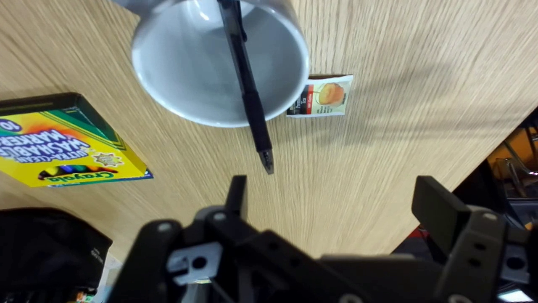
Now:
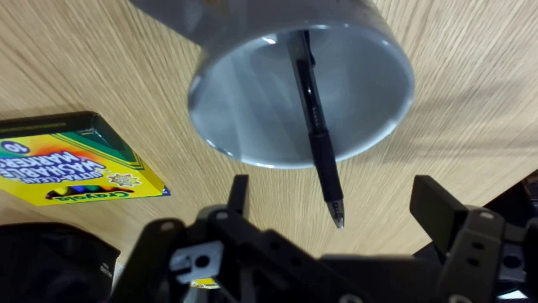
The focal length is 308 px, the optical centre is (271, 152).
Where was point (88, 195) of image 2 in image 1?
[76, 175]
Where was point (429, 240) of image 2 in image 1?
[410, 230]
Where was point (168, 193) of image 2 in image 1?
[151, 176]
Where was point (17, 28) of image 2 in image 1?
[9, 15]
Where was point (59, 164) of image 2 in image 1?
[49, 142]
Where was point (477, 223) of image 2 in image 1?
on the gripper
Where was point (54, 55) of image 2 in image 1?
[40, 40]
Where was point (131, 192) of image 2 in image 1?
[115, 172]
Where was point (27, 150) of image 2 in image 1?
[19, 127]
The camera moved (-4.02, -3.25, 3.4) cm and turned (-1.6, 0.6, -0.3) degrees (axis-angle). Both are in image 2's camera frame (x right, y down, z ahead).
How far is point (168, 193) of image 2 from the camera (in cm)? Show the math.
Match in image 1: (151, 176)
Lens distortion: small
With the camera's turn undone = (151, 176) rotated by (1.6, -0.6, 0.3) degrees = (147, 167)
Shift in y = 167 - 193 = -26 px
Pixels from centre = 167 - 152 = 15 px
Depth = (focal length * move down - pixels from centre * move ahead) / shift = (308 * (-3.25) - 15 * 3.4) / (-26) = (-1001 - 51) / (-26) = -1052 / (-26) = 40.5 cm
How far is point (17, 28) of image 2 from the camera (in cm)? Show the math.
Match in image 1: (9, 15)
Lens distortion: small
With the camera's turn undone = (9, 15) rotated by (1.6, -0.6, 0.3) degrees = (1, 2)
Shift in y = 2 - 28 = -26 px
Pixels from centre = 2 - 152 = -150 px
Depth = (focal length * move down - pixels from centre * move ahead) / shift = (308 * (-3.25) - (-150) * 3.4) / (-26) = (-1001 - (-510)) / (-26) = -491 / (-26) = 18.9 cm
